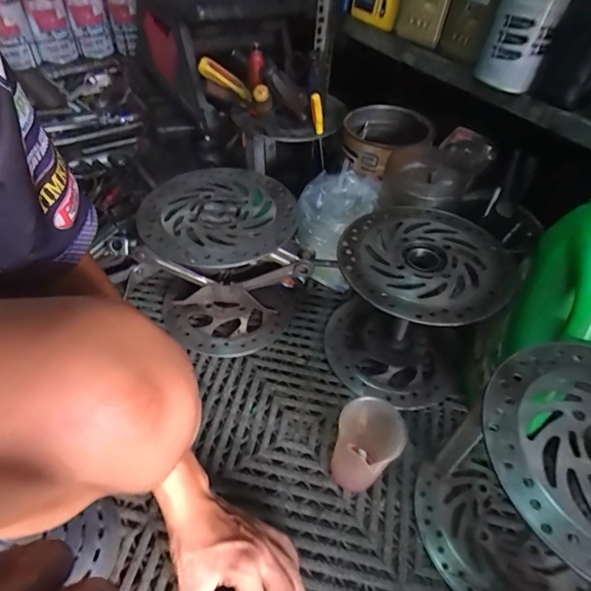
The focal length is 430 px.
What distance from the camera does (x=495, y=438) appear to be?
0.35 meters

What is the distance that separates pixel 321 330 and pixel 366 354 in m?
0.08

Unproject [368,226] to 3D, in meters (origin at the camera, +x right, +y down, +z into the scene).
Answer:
(0.102, -0.096, 0.595)

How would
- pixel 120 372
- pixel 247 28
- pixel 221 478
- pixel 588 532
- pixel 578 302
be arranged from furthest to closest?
pixel 247 28 → pixel 221 478 → pixel 578 302 → pixel 588 532 → pixel 120 372

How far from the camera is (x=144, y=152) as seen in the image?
1007 mm

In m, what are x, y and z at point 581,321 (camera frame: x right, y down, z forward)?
(0.320, 0.030, 0.474)

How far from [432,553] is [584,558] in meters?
0.23

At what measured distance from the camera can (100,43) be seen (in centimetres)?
123.6

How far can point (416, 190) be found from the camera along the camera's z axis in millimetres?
605

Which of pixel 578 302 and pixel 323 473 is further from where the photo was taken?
pixel 323 473

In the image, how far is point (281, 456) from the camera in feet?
1.82

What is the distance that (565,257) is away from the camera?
45.3cm

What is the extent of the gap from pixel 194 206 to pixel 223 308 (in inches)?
6.84

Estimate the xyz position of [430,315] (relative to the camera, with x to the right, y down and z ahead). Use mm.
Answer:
(151, 23, 476)

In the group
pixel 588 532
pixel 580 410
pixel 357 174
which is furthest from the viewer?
pixel 357 174

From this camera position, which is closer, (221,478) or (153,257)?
(221,478)

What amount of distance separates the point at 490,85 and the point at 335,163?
0.31 m

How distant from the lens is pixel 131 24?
1.20 metres

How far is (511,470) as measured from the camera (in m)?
0.33

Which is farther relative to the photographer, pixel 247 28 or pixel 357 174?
pixel 247 28

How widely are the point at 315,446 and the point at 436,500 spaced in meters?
0.16

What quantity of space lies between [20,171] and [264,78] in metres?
0.57

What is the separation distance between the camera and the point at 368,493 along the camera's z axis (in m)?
0.53
